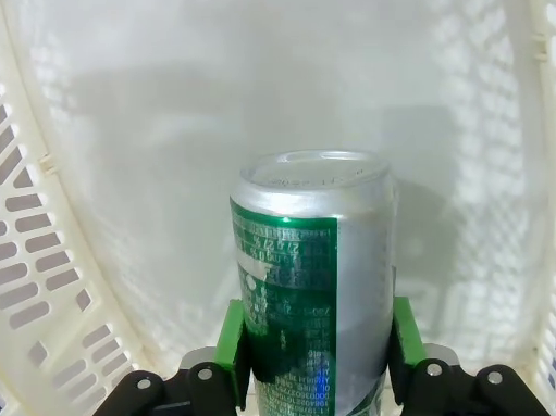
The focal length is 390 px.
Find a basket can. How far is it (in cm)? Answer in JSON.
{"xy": [311, 288], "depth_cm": 10.2}
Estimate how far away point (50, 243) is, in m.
0.177
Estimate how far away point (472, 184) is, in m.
0.153
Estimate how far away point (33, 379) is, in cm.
14.6
